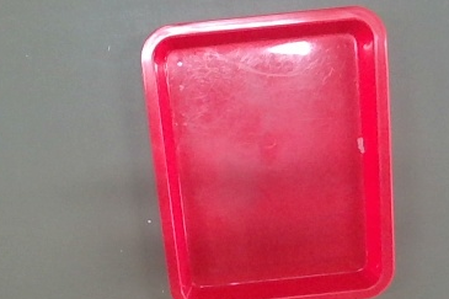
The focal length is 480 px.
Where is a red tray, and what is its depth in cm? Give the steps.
Position in the image: (270, 106)
Edges: (156, 173), (389, 149)
Size in the image = sqrt((389 - 156)**2 + (173 - 149)**2) = 234 px
Actual size ~ 26.3 cm
Depth = focal length * actual size / size in the image = 480 * 26.3 / 234 = 53.9 cm
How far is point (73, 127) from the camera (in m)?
0.552
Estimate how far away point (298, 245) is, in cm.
58.3
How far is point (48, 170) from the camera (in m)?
0.561
